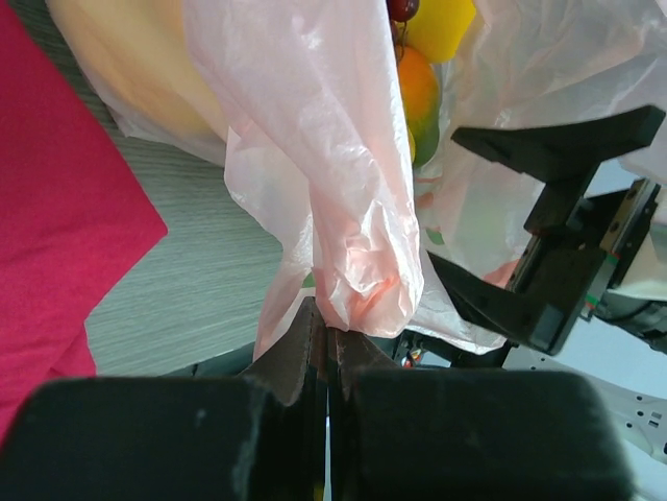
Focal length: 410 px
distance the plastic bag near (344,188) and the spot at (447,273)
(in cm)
Around 16.0 cm

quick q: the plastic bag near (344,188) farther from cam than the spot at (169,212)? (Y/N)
N

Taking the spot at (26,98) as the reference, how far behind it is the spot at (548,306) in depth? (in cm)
Around 4.8 cm

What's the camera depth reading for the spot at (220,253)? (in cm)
Around 27.9 cm

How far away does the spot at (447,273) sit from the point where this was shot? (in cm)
Around 25.6 cm

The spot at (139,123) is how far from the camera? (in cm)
Around 19.3 cm

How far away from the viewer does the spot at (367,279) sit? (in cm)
Around 11.8 cm

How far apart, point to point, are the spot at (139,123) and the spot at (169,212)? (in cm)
Around 5.8 cm

